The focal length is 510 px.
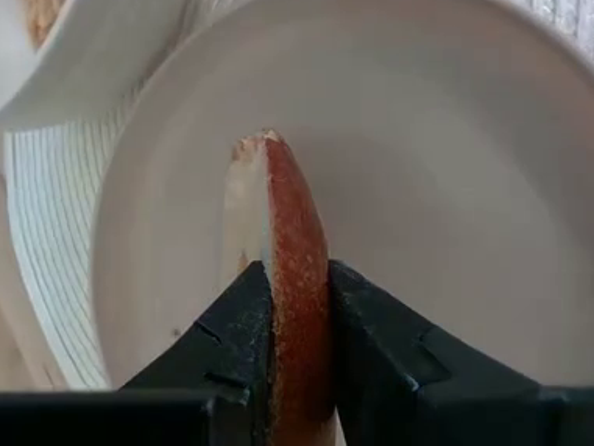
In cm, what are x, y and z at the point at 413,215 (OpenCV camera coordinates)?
(3.5, -0.2, 15.6)

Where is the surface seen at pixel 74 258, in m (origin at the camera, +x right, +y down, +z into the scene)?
(-0.105, 0.017, 0.231)

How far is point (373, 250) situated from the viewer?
162 millimetres

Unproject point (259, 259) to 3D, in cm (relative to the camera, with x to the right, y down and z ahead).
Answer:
(-0.8, 0.7, 10.1)

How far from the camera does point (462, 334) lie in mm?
150

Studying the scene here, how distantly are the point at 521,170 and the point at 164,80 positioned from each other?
0.428 ft

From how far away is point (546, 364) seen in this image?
140 millimetres

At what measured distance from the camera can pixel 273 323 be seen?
84 mm

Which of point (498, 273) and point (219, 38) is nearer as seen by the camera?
point (498, 273)

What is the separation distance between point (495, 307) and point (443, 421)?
100 mm

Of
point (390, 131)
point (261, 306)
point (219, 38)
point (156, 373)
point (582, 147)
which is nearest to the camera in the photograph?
point (156, 373)

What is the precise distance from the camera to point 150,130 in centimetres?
20.1

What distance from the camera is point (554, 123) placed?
0.137 metres

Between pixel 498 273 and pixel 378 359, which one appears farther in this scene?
pixel 498 273

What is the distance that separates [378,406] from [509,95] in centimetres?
10.4

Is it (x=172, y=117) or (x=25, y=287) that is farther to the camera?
(x=25, y=287)

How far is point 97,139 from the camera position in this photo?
0.736ft

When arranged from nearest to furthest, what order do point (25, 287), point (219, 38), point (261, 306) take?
point (261, 306), point (219, 38), point (25, 287)

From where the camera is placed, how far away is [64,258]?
23.5 centimetres

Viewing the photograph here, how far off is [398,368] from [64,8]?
12.4cm

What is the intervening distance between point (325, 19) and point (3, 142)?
0.193m

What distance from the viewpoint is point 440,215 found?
0.153 meters

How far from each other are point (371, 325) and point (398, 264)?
84 mm
